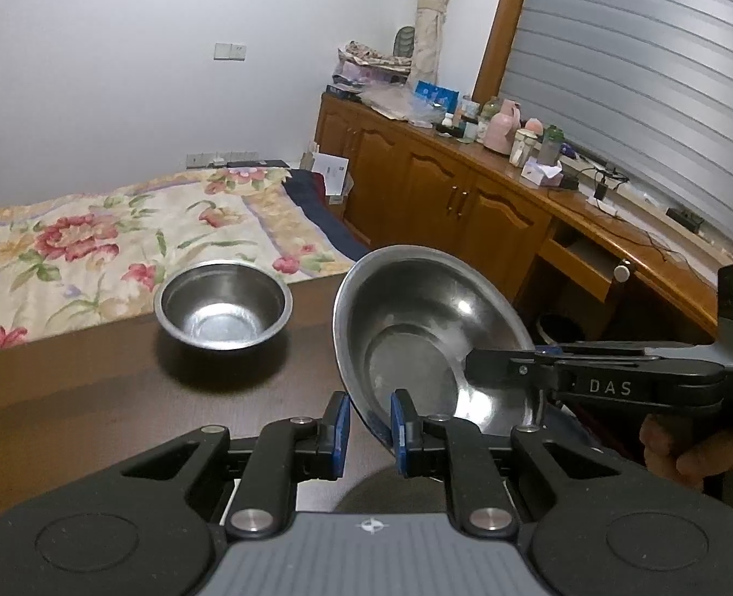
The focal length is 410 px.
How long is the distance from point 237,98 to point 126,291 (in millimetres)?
1479

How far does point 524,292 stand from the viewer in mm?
1316

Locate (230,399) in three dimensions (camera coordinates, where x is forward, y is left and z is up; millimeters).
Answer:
(312, 112, -83)

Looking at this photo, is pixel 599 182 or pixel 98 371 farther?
pixel 599 182

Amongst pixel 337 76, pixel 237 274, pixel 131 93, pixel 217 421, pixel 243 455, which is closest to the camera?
pixel 243 455

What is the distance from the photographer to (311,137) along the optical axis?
7.272ft

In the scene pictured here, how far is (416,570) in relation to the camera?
48 mm

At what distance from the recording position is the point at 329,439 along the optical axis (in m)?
0.102

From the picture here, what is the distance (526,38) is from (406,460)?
198.6 cm

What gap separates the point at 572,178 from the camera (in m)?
1.371

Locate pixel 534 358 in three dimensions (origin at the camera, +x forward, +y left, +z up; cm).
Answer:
(19.7, -8.8, -3.1)

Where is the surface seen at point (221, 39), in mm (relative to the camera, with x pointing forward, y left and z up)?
(1577, 709, 1252)

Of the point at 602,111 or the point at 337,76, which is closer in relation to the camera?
the point at 602,111

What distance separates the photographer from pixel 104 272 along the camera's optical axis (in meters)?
0.781

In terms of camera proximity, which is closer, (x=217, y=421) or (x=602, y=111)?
(x=217, y=421)

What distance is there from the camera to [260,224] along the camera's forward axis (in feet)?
3.625

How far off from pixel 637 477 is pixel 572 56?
72.60 inches

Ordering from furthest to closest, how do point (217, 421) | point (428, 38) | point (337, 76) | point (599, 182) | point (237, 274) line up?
point (337, 76)
point (428, 38)
point (599, 182)
point (237, 274)
point (217, 421)

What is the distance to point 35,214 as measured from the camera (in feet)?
2.984

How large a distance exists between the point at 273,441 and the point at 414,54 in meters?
2.156

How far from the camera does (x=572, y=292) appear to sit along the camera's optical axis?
144.0cm

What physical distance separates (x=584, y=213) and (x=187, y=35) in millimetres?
1852

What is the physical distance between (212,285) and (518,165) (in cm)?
133.2
